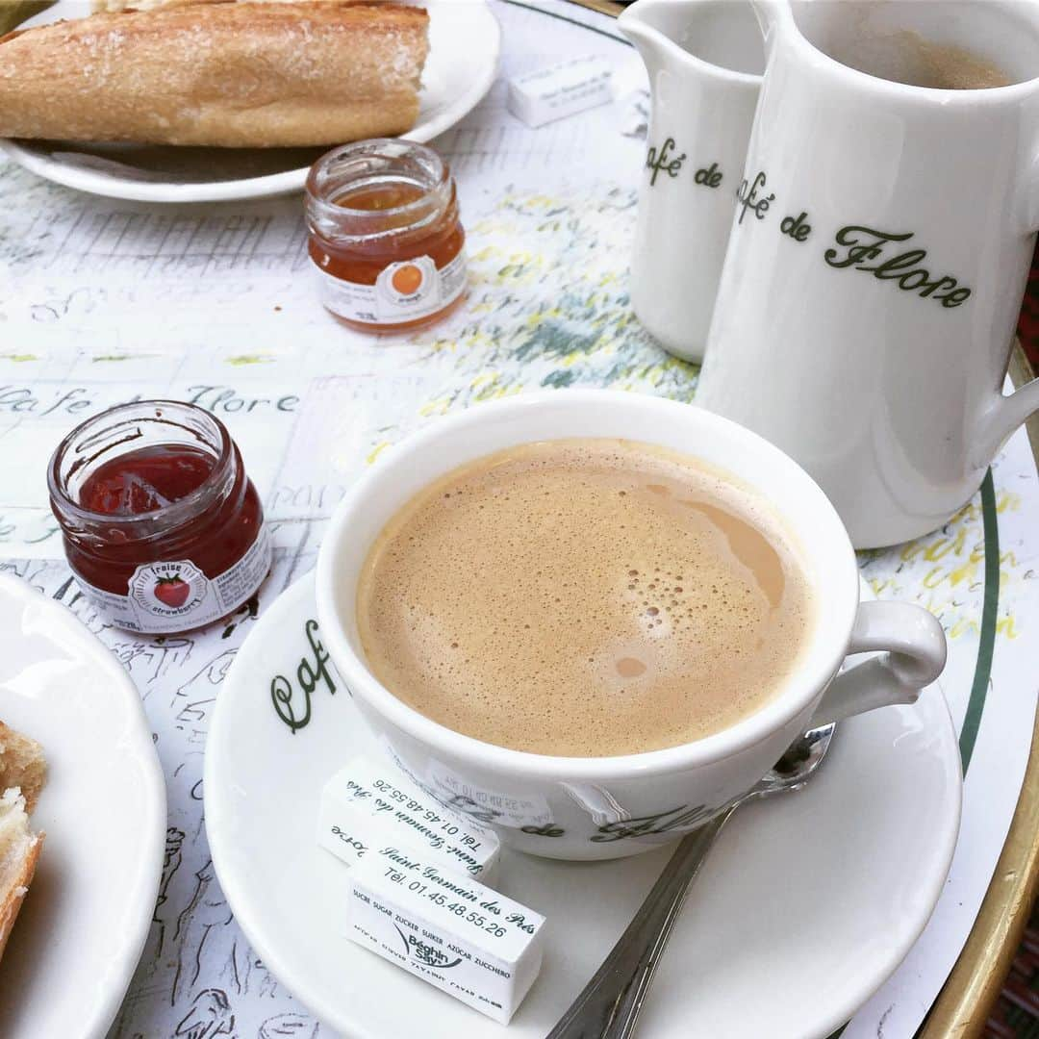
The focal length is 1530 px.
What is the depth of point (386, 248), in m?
0.395
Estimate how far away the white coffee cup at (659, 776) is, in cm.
25.6
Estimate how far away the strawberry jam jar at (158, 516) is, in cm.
32.6
